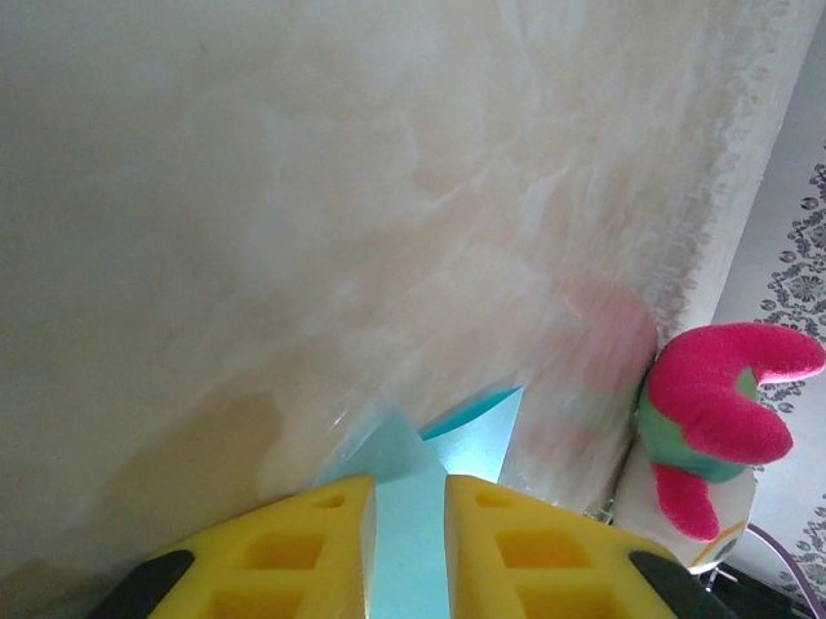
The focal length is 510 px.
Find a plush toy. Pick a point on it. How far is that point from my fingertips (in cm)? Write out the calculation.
Where the fingertips would meet: pixel (408, 499), depth ≈ 9.4 cm
Plush toy: pixel (706, 428), depth ≈ 27.1 cm
Forward = object depth - fingertip depth = 27.1 - 9.4 = 17.7 cm
Right of the fingertips ≈ 16.2 cm
Down from the fingertips ≈ 2.8 cm
Total distance = √(forward² + right² + down²) = √(17.7² + 16.2² + 2.8²) = 24.2 cm
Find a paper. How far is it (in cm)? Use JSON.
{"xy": [469, 441], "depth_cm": 12.9}
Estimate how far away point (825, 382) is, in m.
0.568
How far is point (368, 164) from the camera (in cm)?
7.2
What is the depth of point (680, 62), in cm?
16.8
